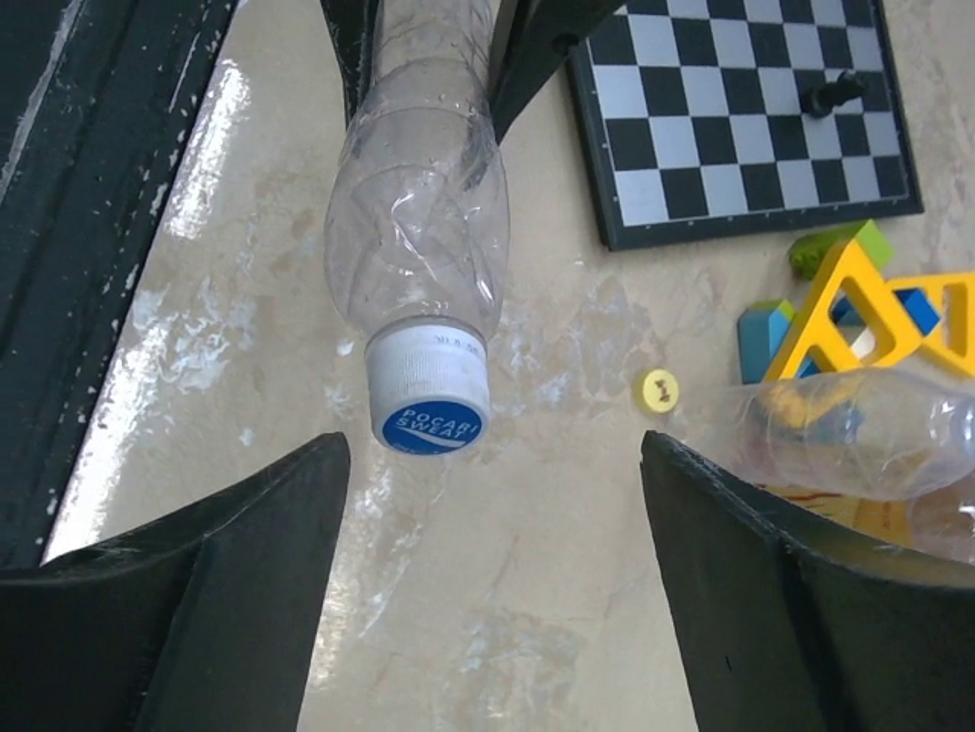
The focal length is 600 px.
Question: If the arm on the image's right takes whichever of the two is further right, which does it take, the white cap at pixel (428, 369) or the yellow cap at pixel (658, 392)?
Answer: the yellow cap

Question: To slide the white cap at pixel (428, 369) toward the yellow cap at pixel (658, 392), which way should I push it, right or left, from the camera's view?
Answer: right

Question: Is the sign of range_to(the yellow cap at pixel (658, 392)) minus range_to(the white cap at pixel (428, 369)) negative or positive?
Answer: positive

